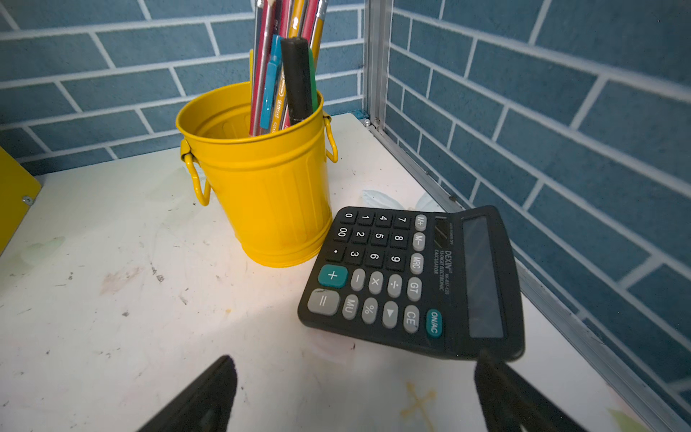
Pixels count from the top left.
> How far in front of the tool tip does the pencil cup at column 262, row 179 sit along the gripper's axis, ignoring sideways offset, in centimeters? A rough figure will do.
10 centimeters.
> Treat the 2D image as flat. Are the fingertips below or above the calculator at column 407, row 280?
Below.
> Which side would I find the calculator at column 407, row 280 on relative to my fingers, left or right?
Right.
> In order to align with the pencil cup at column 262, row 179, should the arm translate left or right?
Left.
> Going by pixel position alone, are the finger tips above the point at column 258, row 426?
Yes.
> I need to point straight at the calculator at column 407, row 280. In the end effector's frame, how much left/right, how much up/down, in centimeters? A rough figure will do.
Right by 4 centimeters / down by 3 centimeters.
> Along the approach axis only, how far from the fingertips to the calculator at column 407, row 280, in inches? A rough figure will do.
3 inches.
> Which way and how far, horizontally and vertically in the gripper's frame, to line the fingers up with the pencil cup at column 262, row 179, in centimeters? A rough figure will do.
Left by 6 centimeters / up by 4 centimeters.
